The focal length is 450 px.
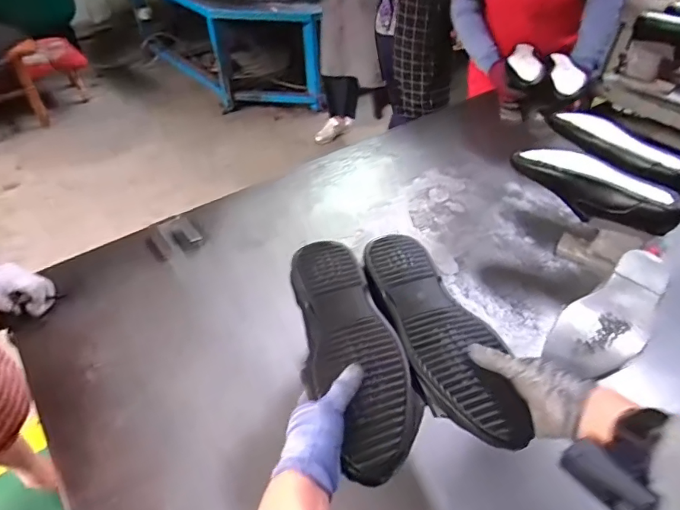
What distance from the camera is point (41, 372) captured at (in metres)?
0.72

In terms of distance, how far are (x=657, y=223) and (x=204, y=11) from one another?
8.297 feet

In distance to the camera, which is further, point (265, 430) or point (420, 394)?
point (265, 430)

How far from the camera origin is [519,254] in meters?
0.90

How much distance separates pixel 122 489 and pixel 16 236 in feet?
6.34

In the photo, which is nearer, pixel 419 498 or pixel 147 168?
pixel 419 498

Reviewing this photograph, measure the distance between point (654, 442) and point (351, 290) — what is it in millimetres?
350

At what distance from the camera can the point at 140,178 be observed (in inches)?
93.49

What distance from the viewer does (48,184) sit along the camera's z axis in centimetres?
236.6

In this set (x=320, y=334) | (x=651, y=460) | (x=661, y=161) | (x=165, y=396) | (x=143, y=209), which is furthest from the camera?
(x=143, y=209)

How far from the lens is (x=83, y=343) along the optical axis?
0.76 m

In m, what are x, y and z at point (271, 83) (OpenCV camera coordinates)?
(-0.415, -1.042, 2.774)

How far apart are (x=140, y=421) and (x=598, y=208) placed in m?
0.83

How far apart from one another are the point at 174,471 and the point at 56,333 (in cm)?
33.8

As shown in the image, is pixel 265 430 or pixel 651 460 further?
pixel 265 430

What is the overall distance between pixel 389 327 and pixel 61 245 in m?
1.97

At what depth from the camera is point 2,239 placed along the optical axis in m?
2.08

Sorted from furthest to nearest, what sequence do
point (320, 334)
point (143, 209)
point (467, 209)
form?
point (143, 209)
point (467, 209)
point (320, 334)

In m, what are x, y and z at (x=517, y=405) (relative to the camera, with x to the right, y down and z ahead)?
(0.191, 0.162, 0.474)

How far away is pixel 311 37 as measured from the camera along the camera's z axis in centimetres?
241.8

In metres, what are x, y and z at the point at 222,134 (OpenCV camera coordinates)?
(-0.684, -0.699, 2.666)

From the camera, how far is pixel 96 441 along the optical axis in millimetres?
649

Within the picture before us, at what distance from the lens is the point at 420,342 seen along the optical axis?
52.5cm
